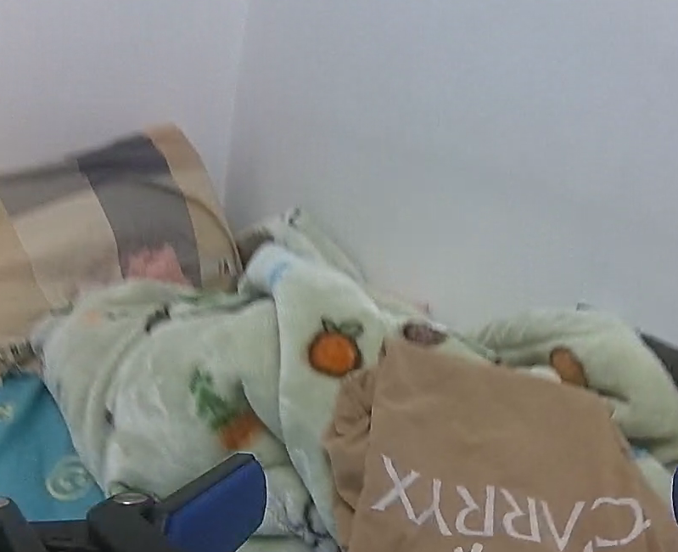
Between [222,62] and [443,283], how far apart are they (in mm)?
799

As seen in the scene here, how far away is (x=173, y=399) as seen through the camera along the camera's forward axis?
58.2 cm

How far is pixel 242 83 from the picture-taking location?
54.07 inches

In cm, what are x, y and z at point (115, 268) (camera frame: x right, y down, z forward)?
(-39.8, -1.6, 108.0)

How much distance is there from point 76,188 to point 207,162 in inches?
15.45

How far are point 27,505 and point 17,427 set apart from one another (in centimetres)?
16.2

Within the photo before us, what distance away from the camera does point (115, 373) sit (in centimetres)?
66.7

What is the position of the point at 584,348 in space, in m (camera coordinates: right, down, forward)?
(0.243, 0.072, 0.598)

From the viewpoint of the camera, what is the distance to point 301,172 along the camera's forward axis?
1178mm

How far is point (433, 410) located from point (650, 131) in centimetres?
37.5

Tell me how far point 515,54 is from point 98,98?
88.3cm

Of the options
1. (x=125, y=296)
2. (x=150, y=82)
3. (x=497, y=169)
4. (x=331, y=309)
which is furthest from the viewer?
(x=150, y=82)

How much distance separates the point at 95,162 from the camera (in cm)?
113.9

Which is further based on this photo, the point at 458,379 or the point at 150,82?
the point at 150,82

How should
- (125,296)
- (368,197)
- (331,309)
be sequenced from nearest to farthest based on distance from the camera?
(331,309), (125,296), (368,197)

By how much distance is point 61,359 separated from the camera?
2.471 ft

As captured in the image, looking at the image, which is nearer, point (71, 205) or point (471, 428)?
point (471, 428)

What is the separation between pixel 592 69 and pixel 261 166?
797mm

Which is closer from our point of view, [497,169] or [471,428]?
[471,428]

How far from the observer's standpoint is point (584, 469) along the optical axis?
0.466 meters

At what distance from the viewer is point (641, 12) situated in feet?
1.933

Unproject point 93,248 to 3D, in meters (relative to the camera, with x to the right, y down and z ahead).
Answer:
(-0.436, -0.051, 1.063)

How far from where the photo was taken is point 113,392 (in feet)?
2.130
